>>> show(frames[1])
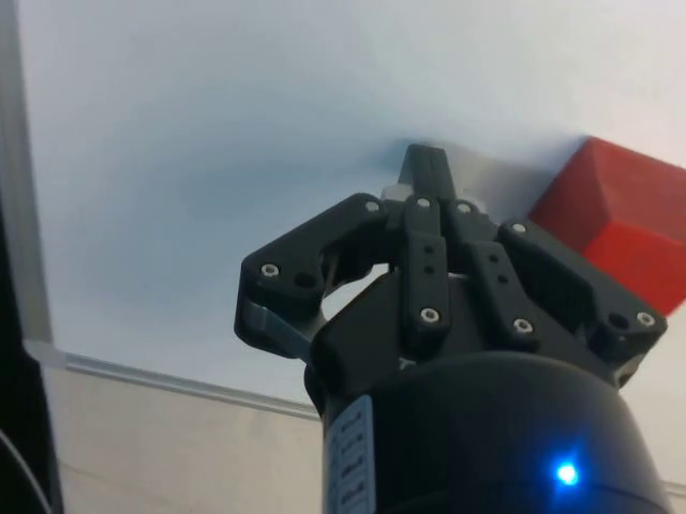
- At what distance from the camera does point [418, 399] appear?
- The depth is 112 mm.
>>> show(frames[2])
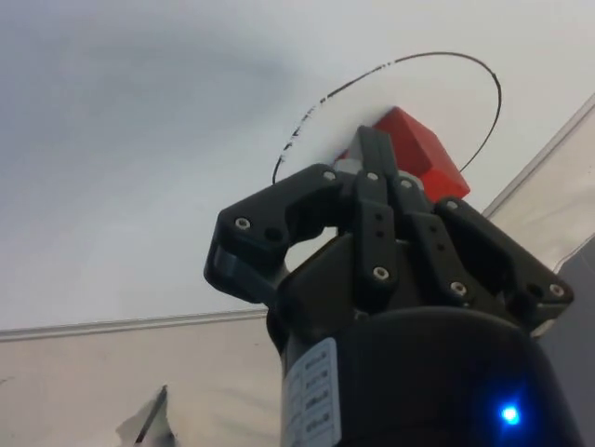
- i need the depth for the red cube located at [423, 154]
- The camera is 316 mm from the red cube located at [423, 154].
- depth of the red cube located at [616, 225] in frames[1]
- Estimated at 213 mm.
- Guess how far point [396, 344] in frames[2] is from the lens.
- Its depth is about 109 mm.
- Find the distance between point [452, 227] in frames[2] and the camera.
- Maybe 179 mm.
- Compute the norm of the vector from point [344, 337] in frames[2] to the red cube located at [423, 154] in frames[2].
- My estimate is 222 mm.
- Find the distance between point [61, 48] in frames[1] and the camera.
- Approximately 256 mm.
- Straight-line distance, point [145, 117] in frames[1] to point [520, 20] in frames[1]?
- That's roughly 154 mm.
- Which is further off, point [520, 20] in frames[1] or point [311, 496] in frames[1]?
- Point [311, 496] in frames[1] is the more distant one.
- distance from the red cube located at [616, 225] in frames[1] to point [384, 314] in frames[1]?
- My estimate is 108 mm.
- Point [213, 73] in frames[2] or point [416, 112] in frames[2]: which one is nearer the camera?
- I'd say point [213, 73] in frames[2].
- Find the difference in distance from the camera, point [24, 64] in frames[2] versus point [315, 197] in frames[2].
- My estimate is 69 mm.
